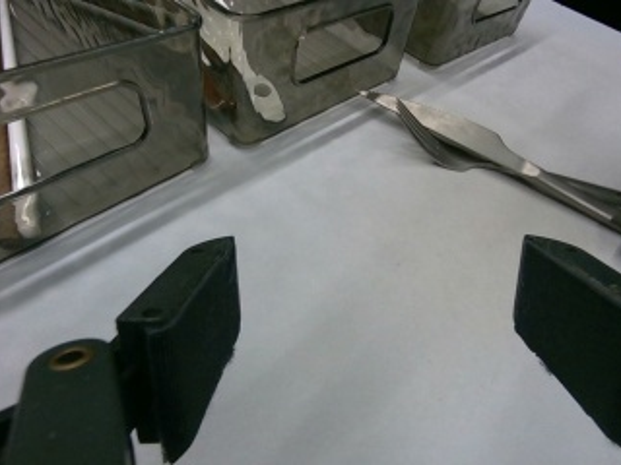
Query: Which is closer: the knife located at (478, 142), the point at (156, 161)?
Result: The point at (156, 161).
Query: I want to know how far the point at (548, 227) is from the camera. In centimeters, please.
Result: ~23.3 centimeters.
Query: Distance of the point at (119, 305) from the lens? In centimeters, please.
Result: ~17.7 centimeters.
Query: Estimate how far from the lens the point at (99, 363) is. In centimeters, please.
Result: ~6.4 centimeters.
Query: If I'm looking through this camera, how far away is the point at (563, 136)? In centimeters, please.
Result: ~29.6 centimeters.
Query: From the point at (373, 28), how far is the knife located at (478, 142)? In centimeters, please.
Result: ~10.2 centimeters.
